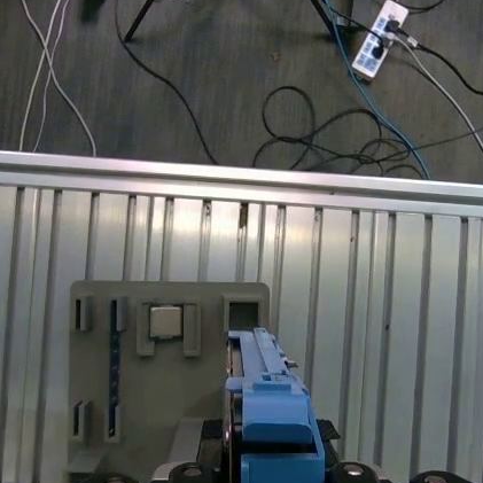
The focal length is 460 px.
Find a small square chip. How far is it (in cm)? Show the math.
Location: (166, 322)
Endpoints: (165, 305), (165, 339)
Apparent span = 339 − 305 = 34 px
Physical span ≈ 3.4 cm
Distance = focal length × physical span / apparent span = 460 × 3.4 / 34 = 46.0 cm
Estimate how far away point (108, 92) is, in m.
1.342
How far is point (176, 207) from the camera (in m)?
0.487
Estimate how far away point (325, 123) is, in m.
1.349
